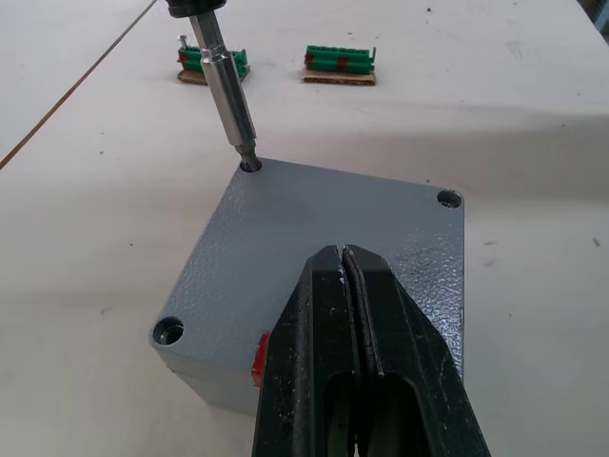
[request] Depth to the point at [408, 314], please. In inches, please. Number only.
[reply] 2.7
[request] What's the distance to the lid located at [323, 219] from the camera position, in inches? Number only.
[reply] 4.5
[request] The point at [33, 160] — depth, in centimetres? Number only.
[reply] 21.5
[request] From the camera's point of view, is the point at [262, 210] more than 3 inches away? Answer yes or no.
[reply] Yes.
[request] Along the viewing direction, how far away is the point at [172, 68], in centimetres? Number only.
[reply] 27.3
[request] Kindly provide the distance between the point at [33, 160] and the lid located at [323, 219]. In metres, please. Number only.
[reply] 0.194
